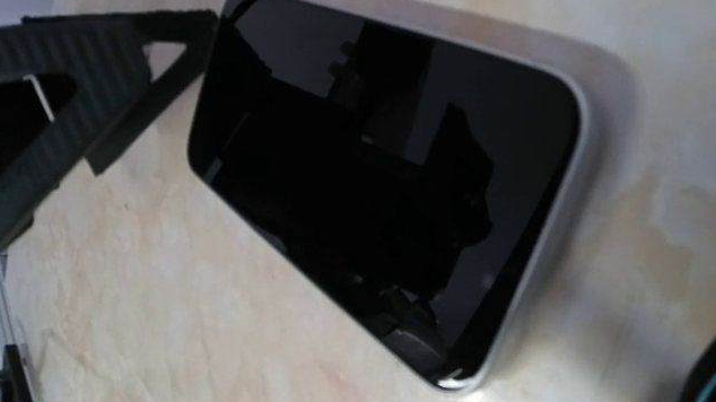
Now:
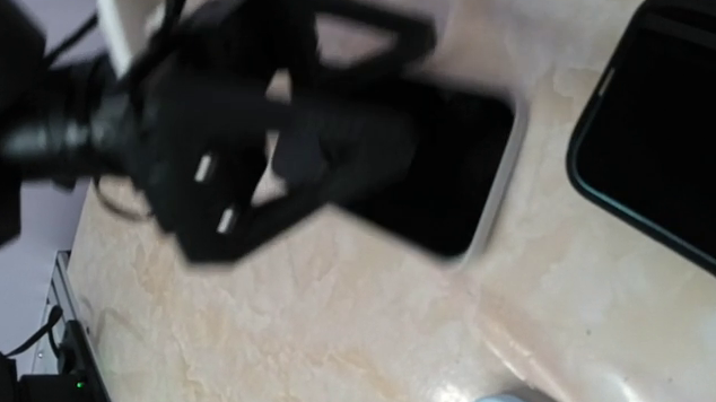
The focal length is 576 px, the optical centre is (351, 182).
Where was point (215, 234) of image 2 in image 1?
out of view
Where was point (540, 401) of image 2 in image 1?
out of view
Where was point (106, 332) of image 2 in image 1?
[39, 372]
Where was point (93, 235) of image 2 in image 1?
[22, 250]
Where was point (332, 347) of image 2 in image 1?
out of view
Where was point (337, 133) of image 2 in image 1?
moved
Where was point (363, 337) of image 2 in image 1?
out of view
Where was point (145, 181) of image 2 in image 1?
moved
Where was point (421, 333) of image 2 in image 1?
out of view
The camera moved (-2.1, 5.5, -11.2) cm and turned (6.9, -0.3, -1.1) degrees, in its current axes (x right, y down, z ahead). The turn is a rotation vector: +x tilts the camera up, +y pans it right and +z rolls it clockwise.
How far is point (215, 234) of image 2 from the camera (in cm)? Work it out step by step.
Match in image 1: out of view, so can't triangulate
Estimated depth ≈ 18.6 cm
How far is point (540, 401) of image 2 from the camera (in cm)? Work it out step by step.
Match in image 1: out of view, so can't triangulate
Estimated depth ≈ 19.4 cm
